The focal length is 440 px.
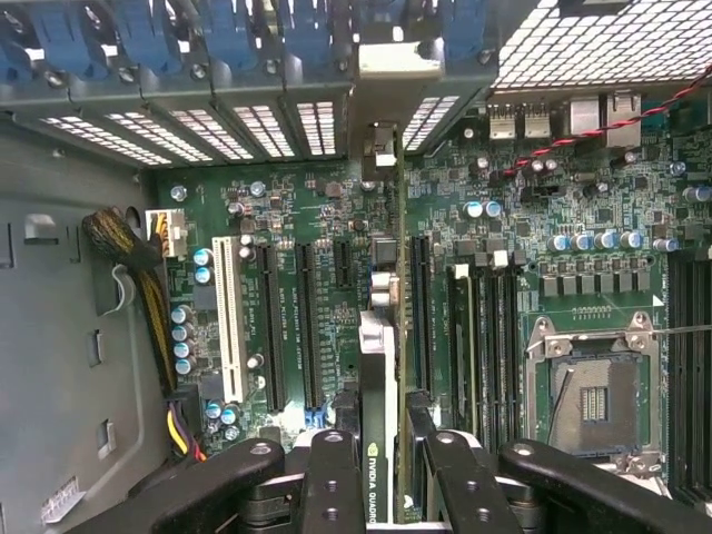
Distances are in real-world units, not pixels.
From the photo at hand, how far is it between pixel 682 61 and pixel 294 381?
230 millimetres

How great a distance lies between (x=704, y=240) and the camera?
241mm

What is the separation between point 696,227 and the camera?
23.7cm

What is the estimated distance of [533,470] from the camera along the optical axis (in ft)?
0.31

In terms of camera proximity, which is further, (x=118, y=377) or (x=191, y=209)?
(x=191, y=209)

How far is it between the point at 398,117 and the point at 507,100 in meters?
0.08

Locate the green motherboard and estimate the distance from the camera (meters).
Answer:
(335, 223), 0.235 meters

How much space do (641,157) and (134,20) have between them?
249mm

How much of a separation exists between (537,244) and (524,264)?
26 mm

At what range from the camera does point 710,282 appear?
23.7 centimetres

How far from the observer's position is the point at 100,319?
0.18 metres

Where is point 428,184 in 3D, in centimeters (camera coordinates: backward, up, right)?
(-23.6, 4.7, 4.0)

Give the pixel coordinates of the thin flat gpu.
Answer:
[378,368]

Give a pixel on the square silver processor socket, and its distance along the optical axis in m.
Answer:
(590, 389), 0.244 m

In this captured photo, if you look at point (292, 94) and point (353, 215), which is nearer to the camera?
point (292, 94)

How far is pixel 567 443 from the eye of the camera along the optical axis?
0.803ft

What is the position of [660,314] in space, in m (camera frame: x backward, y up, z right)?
(-0.243, -0.024, 0.172)

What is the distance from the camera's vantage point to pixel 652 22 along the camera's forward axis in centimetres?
14.2

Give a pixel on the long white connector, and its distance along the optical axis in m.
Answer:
(228,323), 0.226 m

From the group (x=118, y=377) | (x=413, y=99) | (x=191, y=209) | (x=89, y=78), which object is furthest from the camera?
(x=191, y=209)

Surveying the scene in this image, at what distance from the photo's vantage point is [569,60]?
0.17 metres
